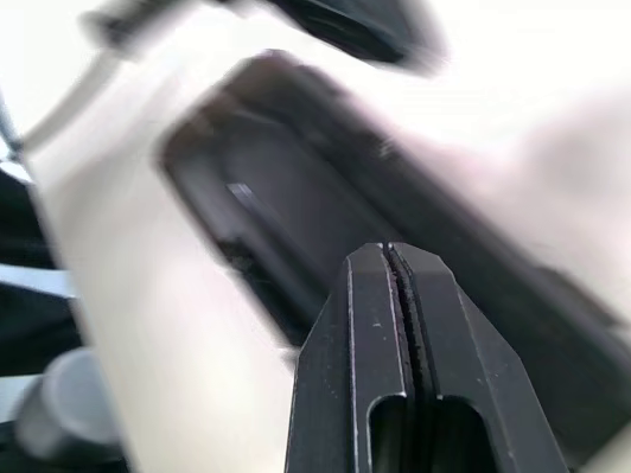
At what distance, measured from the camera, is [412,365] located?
0.06 m

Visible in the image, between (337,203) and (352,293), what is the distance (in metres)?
0.10

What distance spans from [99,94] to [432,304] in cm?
29.1

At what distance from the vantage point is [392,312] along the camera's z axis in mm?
69

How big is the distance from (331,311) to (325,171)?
0.11 m

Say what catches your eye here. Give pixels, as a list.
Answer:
- case [303,205]

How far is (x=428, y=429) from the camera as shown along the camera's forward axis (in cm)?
6.0

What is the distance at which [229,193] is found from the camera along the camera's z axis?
19.2 centimetres

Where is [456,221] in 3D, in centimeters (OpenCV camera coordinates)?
(4.5, -0.5, 15.0)

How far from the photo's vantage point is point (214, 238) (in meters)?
0.19

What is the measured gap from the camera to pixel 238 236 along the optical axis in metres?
0.18

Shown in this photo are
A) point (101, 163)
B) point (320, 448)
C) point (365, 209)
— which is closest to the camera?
point (320, 448)

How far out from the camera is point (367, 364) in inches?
2.41

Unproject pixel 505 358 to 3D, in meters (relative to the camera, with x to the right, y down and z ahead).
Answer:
(0.026, 0.017, 0.064)

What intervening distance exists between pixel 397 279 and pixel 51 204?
27.0 cm

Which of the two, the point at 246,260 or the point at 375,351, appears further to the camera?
the point at 246,260

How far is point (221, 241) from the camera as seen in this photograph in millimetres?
186

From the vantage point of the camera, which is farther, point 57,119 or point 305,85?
point 57,119
